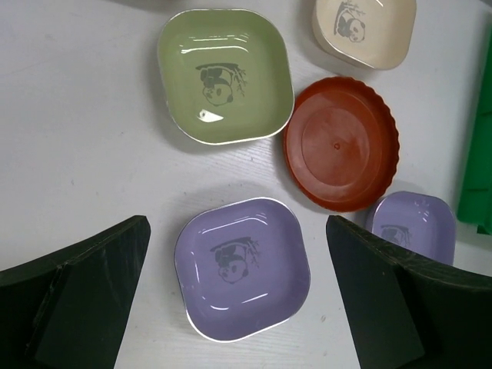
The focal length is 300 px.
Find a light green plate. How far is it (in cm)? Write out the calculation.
Location: (224, 63)
Opposite edges: (165, 84), (287, 63)
Size in pixels = √((287 - 165)² + (84 - 63)²) = 124 px
Actual size ≈ 14.1 cm
Distance = focal length · actual size / size in pixels = 300 · 14.1 / 124 = 34.1 cm
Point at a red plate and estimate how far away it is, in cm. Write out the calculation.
Location: (340, 138)
Opposite edges: (320, 205), (364, 84)
Size in pixels = √((364 - 320)² + (205 - 84)²) = 129 px
Actual size ≈ 17.1 cm
Distance = focal length · actual size / size in pixels = 300 · 17.1 / 129 = 39.8 cm
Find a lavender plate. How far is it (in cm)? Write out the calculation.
Location: (241, 259)
Opposite edges: (227, 205), (258, 331)
Size in pixels = √((258 - 227)² + (331 - 205)²) = 130 px
Actual size ≈ 14.4 cm
Distance = focal length · actual size / size in pixels = 300 · 14.4 / 130 = 33.2 cm
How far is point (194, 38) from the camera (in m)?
0.34
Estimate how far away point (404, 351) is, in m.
0.08
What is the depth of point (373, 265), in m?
0.10
